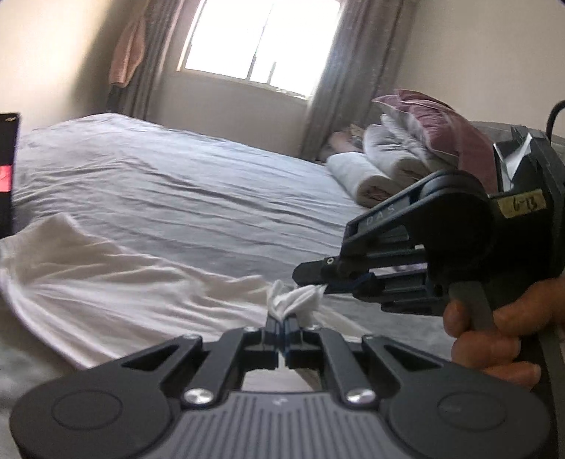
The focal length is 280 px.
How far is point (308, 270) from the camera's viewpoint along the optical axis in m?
0.205

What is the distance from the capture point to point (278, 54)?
239.7 centimetres

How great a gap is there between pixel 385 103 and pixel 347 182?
0.485m

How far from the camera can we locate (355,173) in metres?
1.017

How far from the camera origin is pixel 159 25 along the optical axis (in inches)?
73.73

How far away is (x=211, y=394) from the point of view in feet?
0.189

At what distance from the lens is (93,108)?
1.938 metres

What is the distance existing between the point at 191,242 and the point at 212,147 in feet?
3.147

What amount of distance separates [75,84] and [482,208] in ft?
8.522

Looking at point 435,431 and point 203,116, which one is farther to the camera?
point 203,116

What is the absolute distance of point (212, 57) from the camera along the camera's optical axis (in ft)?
7.637

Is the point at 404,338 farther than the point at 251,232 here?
No

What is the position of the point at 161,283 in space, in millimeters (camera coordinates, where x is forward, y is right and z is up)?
(251, -119, -52)

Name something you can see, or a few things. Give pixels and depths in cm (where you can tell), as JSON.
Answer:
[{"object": "dark box", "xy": [0, 174]}, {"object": "window", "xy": [261, 33]}, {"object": "bed", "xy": [165, 182], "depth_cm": 56.4}, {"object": "white garment", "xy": [110, 285], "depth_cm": 22.4}]

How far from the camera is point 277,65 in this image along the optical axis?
96.51 inches

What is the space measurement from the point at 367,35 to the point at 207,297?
9.422 feet

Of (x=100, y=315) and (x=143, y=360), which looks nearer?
(x=143, y=360)

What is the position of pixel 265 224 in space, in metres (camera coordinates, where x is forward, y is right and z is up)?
(0.507, -0.031, 0.010)
